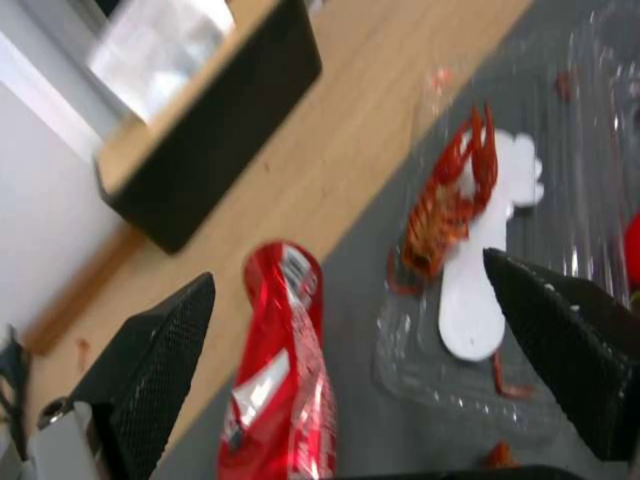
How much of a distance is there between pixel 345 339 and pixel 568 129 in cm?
18.2

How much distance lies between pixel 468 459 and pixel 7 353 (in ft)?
1.447

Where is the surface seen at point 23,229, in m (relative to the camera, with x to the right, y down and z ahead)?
(-0.271, -0.012, 0.289)

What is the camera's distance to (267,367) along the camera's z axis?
0.189 meters

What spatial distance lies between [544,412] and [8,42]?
1.355 ft

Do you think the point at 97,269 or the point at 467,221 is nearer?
the point at 467,221

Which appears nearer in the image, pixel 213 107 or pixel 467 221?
pixel 467 221

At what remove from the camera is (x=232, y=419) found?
0.192 meters

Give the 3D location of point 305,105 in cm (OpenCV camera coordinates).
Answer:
(-1.8, -11.8, 35.9)

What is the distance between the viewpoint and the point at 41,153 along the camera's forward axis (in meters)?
0.273

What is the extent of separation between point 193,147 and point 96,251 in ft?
0.481

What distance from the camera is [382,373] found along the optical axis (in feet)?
0.672

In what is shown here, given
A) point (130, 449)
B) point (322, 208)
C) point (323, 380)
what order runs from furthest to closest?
point (322, 208), point (323, 380), point (130, 449)

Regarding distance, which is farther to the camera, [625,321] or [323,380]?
[323,380]

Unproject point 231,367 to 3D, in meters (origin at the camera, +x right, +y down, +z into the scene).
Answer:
(-0.072, 0.073, 0.260)

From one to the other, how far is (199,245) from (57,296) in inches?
6.18

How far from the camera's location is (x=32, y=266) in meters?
0.308

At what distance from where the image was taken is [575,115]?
213 millimetres

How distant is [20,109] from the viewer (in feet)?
0.832

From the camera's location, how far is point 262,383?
0.188m

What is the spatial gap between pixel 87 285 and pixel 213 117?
207mm

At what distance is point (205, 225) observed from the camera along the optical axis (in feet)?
1.133

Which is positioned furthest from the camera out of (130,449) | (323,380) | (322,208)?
(322,208)
